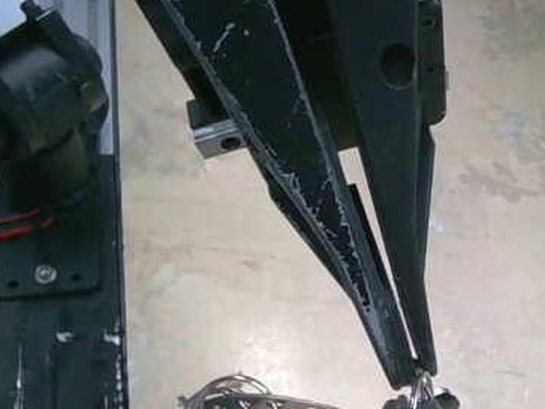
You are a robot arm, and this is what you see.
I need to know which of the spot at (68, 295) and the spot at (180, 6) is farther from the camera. spot at (68, 295)
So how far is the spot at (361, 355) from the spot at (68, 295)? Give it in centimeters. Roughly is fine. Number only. 21
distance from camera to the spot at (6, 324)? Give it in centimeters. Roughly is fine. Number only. 49
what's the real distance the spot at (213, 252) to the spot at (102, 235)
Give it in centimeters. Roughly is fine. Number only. 8
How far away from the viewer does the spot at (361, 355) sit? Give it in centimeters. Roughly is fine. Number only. 47
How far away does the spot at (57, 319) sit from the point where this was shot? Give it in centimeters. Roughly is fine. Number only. 49
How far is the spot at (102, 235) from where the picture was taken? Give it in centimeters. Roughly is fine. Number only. 53
